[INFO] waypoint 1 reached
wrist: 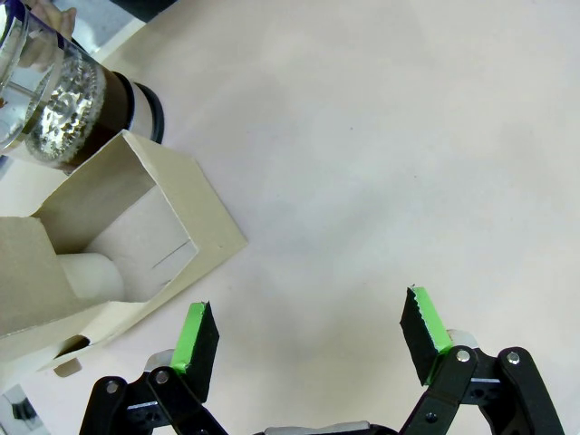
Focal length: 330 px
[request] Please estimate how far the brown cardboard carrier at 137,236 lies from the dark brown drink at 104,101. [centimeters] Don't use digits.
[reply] Twelve centimetres.
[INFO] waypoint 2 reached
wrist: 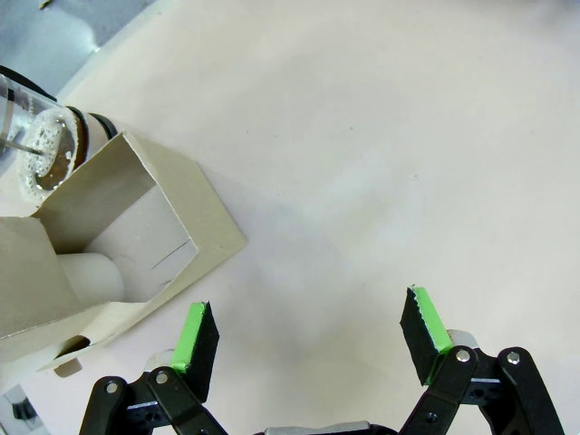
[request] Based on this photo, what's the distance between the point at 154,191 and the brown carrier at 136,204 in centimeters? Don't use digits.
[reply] Two centimetres.
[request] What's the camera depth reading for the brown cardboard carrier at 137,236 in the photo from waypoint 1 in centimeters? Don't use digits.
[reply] Twenty-five centimetres.
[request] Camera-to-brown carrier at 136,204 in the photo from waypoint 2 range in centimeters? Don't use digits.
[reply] Twenty-five centimetres.
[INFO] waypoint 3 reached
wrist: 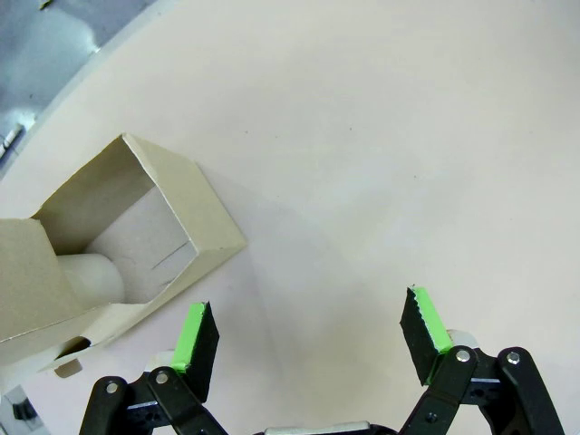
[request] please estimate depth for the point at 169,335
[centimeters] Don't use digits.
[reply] Twenty-five centimetres.
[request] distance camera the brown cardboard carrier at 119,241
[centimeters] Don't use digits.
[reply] Twenty-six centimetres.
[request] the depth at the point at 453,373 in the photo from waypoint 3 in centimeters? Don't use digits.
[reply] Eight centimetres.
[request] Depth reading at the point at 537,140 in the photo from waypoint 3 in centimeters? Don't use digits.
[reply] Twenty-one centimetres.
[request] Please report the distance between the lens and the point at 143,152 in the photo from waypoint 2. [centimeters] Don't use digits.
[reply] Sixteen centimetres.
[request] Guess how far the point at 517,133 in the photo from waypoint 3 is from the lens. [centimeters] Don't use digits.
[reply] Twenty-one centimetres.
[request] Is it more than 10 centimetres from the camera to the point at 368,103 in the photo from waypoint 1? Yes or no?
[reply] Yes.
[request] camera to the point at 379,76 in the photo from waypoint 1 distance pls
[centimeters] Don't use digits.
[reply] Twenty-three centimetres.
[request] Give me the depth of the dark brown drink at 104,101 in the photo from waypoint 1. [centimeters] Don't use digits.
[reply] Eighteen centimetres.
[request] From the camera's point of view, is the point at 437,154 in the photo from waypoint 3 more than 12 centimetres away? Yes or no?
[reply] Yes.
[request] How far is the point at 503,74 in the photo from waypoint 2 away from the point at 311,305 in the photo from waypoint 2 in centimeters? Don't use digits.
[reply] Twenty-five centimetres.
